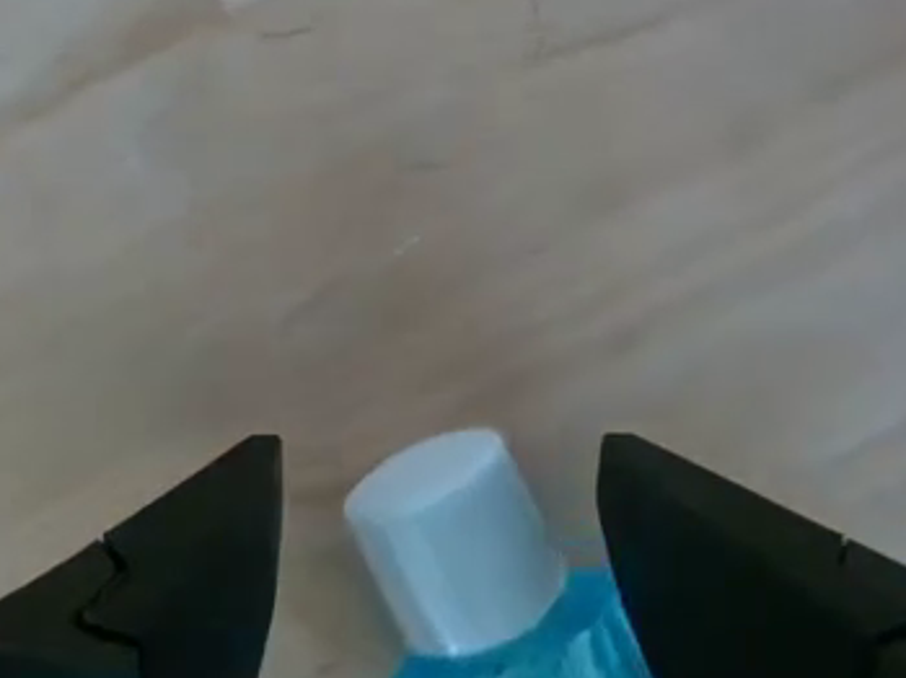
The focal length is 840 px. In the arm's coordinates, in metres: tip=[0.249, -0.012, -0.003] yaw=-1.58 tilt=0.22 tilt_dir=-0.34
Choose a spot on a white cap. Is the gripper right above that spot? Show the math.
White cap: pixel (464, 562)
Spot straight below the gripper: (436, 462)
Offset right in the picture ≈ 0.002 m
Offset up in the picture ≈ -0.012 m
Picture right, in the arm's axes = (cos(yaw), sin(yaw)) = (cos(-1.58), sin(-1.58)) = (-0.009, -1.000)
Picture up, in the arm's axes = (-sin(yaw), cos(yaw)) = (1.000, -0.009)
Move = offset right × picture right + offset up × picture up = 0.002 × (-0.009, -1.000) + (-0.012) × (1.000, -0.009) = (-0.012, -0.002) m
Target = tip + move = (0.249, -0.012) + (-0.012, -0.002) = (0.237, -0.014) m
Length of the move = √((-0.012)² + (-0.002)²) = 0.012 m
Lined up (within 0.02 m)? 0.012 < 0.02, so yes
